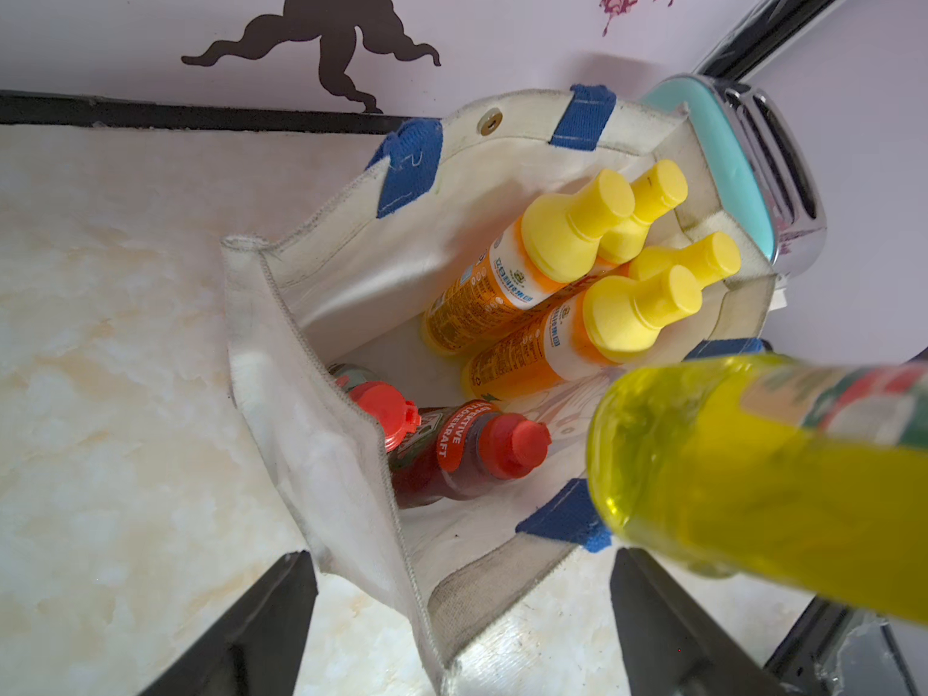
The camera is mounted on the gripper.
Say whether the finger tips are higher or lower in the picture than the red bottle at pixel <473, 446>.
Lower.
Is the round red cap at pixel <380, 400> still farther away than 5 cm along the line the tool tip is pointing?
Yes.
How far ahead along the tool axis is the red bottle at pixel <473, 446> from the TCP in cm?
10.7 cm.
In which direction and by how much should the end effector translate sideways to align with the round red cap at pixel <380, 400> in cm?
3.3 cm left.
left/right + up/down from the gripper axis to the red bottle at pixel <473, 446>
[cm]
0.8 cm right; 5.3 cm down.
